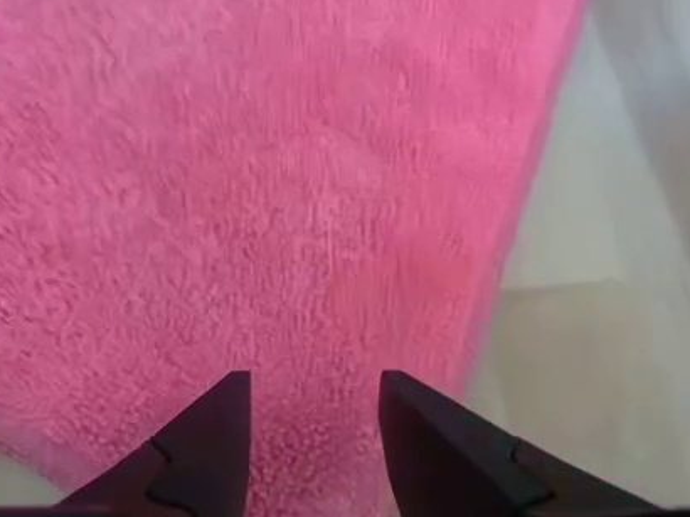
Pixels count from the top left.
Question: Operator question: how far should I jog the arm left/right and up/down to center on the pink towel located at (180,186)?
Answer: left by 3.5 centimeters, up by 3.3 centimeters

Question: How far does the hand need to go straight ahead to be even with the pink towel located at (180,186)?
Answer: ~4.7 centimeters

